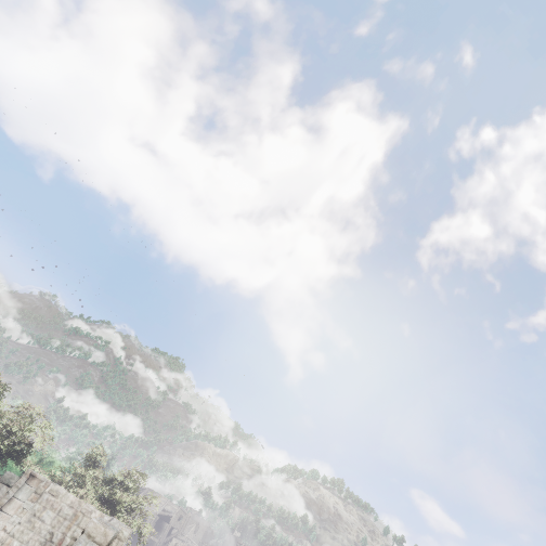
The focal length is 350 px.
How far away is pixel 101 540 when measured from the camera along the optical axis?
9623 mm

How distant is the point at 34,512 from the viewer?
17059mm

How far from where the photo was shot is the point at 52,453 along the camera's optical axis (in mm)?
28495

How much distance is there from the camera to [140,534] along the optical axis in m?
24.3

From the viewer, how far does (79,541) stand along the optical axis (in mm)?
9269

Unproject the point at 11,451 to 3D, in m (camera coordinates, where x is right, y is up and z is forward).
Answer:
(-15.64, -10.90, 21.96)

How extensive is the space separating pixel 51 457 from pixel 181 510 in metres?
47.0

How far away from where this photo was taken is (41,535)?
656 inches

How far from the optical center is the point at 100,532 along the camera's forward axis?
9707 mm

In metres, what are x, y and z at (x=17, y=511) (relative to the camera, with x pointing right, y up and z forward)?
(-11.77, -11.25, 16.79)

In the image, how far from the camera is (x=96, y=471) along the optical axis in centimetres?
2380

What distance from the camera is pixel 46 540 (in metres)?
16.6

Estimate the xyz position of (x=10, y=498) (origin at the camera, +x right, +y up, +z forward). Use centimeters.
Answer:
(-1215, -1066, 1688)
